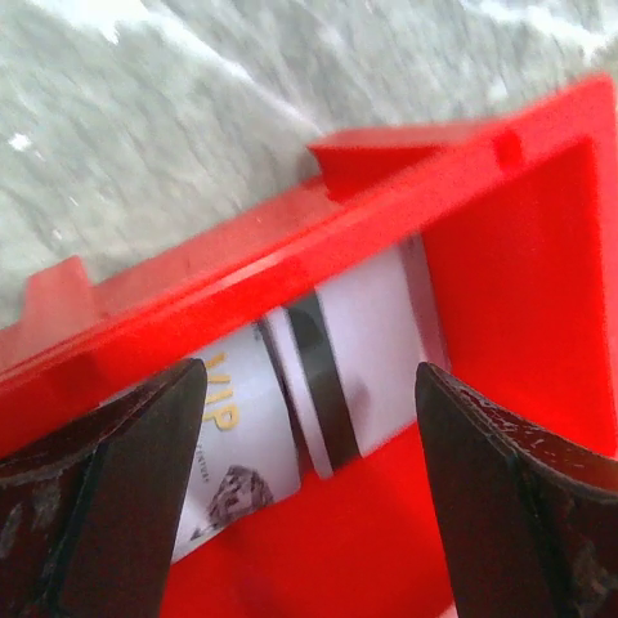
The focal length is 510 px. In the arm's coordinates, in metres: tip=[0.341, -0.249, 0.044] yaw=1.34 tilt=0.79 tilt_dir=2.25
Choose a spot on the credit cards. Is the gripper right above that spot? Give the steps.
Credit cards: pixel (327, 361)
Where the gripper would land: (289, 357)
Error right in the picture ≈ 0.014 m
Error up in the picture ≈ -0.004 m
Picture right, in the arm's axes = (cos(yaw), sin(yaw)) = (cos(1.34), sin(1.34)) = (0.229, 0.973)
Picture up, in the arm's axes = (-sin(yaw), cos(yaw)) = (-0.973, 0.229)
Move = error right × picture right + error up × picture up = 0.014 × (0.229, 0.973) + (-0.004) × (-0.973, 0.229) = (0.007, 0.013) m
Goal = tip + move = (0.341, -0.249) + (0.007, 0.013) = (0.348, -0.236) m
Distance to move = √(0.007² + 0.013²) = 0.015 m
Lined up (within 0.02 m)? 0.015 < 0.02, so yes
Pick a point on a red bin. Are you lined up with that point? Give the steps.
Red bin: pixel (520, 258)
Where the gripper would land: (289, 357)
Error right in the picture ≈ 0.054 m
Error up in the picture ≈ 0.034 m
Picture right, in the arm's axes = (cos(yaw), sin(yaw)) = (cos(1.34), sin(1.34)) = (0.229, 0.973)
Picture up, in the arm's axes = (-sin(yaw), cos(yaw)) = (-0.973, 0.229)
Move = error right × picture right + error up × picture up = 0.054 × (0.229, 0.973) + 0.034 × (-0.973, 0.229) = (-0.021, 0.060) m
Goal = tip + move = (0.341, -0.249) + (-0.021, 0.060) = (0.320, -0.189) m
Distance to move = √((-0.021)² + 0.060²) = 0.064 m
Lined up (within 0.02 m)? 0.064 ≥ 0.02, so no
